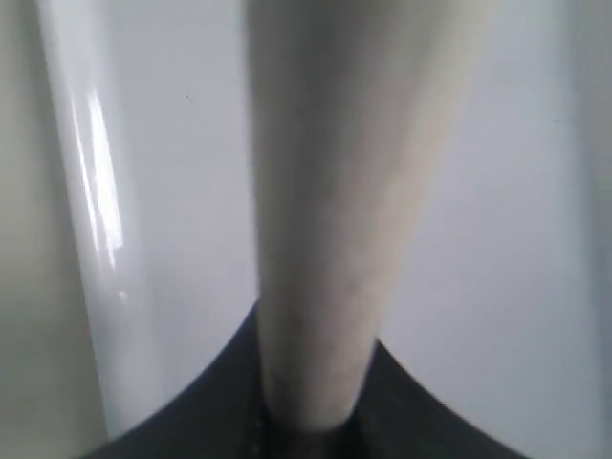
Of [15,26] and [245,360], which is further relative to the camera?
[15,26]

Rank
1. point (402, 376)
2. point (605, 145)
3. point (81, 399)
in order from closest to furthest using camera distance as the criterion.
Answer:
point (402, 376)
point (605, 145)
point (81, 399)

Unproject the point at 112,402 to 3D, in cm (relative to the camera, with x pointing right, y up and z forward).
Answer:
(-7.5, -7.5, 18.5)

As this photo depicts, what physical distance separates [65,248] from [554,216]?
18.1cm

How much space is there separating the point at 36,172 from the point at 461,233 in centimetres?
16.1

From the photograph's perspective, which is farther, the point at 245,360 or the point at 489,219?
the point at 489,219

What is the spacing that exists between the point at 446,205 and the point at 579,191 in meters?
0.045

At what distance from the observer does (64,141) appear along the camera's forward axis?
173 mm

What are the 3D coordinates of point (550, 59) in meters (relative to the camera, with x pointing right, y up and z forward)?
(0.083, 0.050, 0.161)

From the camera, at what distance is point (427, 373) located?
176 mm

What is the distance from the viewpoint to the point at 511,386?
0.174m

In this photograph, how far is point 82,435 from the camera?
19.2 cm

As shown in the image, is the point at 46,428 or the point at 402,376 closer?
the point at 402,376

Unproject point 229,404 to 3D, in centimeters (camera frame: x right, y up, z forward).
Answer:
(-1.1, -2.9, 7.1)

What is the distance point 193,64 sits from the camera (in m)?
0.171

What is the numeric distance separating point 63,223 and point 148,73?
0.067 m

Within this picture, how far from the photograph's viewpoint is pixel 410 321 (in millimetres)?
174

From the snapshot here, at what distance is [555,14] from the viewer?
0.523 ft

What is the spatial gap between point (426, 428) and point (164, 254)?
134mm

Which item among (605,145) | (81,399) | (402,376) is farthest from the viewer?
(81,399)

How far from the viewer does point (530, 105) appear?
0.536 feet

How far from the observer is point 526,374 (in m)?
0.173

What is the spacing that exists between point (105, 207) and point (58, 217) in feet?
0.068
